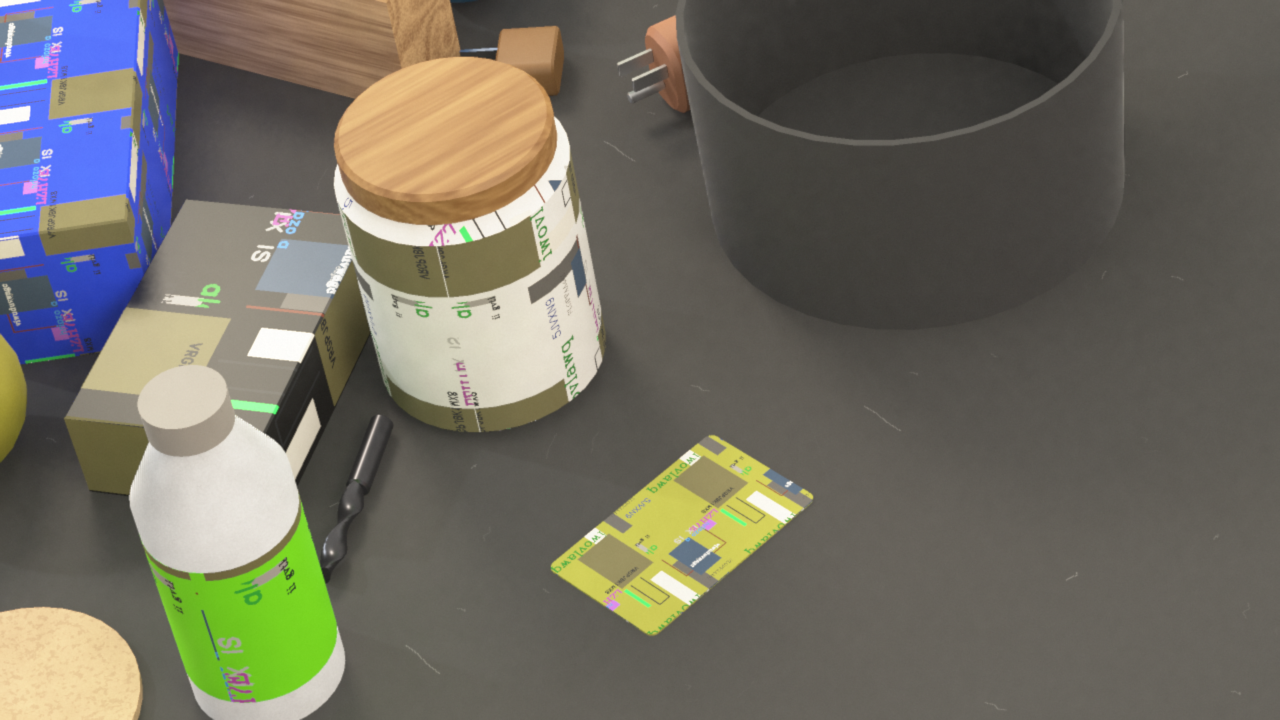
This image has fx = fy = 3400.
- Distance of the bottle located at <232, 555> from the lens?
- 114 centimetres
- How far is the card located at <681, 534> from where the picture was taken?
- 124 centimetres
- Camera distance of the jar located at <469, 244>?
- 122 centimetres
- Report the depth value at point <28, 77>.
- 138 centimetres
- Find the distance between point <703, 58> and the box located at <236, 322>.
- 21 centimetres
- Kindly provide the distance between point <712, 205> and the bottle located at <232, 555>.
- 29 centimetres
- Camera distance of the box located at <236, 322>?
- 129 centimetres
